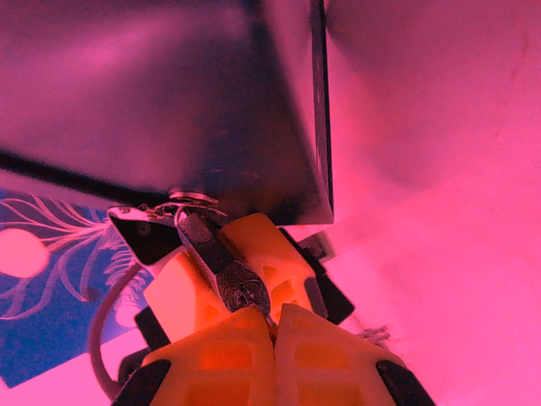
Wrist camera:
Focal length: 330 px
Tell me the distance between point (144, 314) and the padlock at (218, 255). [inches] Approximately 3.9in.
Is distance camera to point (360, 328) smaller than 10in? No.
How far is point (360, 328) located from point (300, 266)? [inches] Approximately 20.7in.
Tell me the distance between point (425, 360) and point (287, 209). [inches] Approximately 10.1in.
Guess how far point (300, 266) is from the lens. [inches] Approximately 4.9in.
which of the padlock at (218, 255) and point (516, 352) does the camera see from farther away Point (516, 352).
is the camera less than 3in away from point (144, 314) No.
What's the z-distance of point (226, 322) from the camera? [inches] Approximately 3.1in.
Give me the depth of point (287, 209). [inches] Approximately 5.3in.
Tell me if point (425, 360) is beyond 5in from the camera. Yes.
